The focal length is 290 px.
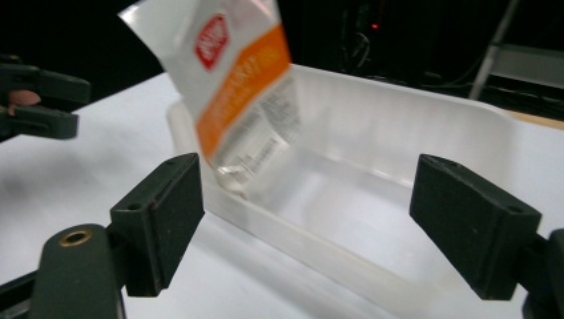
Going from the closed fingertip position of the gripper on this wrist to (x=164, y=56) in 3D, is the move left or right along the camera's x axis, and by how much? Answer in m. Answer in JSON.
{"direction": "left", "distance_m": 0.076}

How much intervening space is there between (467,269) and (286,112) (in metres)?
0.199

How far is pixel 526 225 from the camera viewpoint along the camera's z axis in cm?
6.7

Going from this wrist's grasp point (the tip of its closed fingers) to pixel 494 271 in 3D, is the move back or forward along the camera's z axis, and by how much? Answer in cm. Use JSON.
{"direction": "back", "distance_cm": 4.1}

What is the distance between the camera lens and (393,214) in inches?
9.90

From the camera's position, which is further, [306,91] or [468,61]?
[468,61]

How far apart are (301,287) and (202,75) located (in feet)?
0.532

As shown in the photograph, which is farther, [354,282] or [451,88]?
[451,88]

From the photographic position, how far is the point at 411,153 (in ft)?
0.834

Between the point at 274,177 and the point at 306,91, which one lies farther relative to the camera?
the point at 306,91

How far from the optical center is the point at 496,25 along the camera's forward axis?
4.948 feet

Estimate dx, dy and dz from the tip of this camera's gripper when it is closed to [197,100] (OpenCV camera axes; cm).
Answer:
(-6.3, -4.8, 7.6)

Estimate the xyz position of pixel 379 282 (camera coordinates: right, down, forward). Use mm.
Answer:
(57, 71, 167)

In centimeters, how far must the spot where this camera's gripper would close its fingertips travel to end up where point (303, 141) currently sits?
14.2

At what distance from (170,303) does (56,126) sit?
166 millimetres

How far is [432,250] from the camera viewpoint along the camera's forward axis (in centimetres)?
22.3

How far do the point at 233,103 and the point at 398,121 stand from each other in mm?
140

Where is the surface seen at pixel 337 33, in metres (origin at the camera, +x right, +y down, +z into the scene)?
(0.288, -0.645, 1.467)

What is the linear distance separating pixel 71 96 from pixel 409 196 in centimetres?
34.5

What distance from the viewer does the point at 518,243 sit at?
6.8 cm

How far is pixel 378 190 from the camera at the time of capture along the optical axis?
0.272 meters

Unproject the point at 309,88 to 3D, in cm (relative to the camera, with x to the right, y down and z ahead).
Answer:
(2.8, -7.0, 28.2)

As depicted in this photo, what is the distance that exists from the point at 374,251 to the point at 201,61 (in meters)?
0.188

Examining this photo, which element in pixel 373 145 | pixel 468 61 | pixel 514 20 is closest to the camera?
pixel 373 145

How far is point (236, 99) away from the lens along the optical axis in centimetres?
21.5

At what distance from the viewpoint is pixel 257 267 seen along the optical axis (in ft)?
0.723

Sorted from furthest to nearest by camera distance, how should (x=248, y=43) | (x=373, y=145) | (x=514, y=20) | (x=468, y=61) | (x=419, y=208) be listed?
1. (x=468, y=61)
2. (x=514, y=20)
3. (x=373, y=145)
4. (x=248, y=43)
5. (x=419, y=208)
